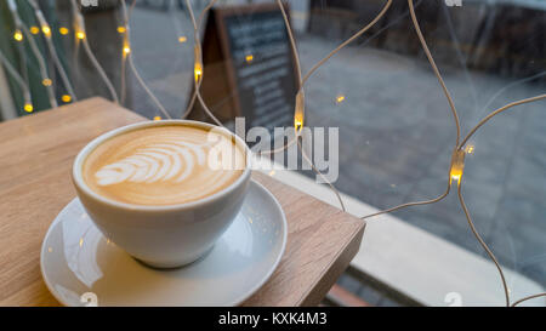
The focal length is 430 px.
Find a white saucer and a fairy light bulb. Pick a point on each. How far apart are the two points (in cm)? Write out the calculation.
White saucer: pixel (149, 286), depth ≈ 26.2 cm
Fairy light bulb: pixel (299, 112), depth ≈ 36.1 cm
Gap across the image ≈ 15.2 cm
Depth gap = 36.1 - 26.2 = 9.9 cm
Distance = √(gap across the image² + depth gap²) = √(15.2² + 9.9²) = 18.1 cm
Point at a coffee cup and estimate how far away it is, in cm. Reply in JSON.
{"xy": [164, 188], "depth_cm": 25.9}
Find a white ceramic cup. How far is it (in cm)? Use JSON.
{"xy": [163, 221], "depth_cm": 23.3}
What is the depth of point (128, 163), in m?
0.276
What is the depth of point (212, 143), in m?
0.293
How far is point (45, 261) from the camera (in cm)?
26.2
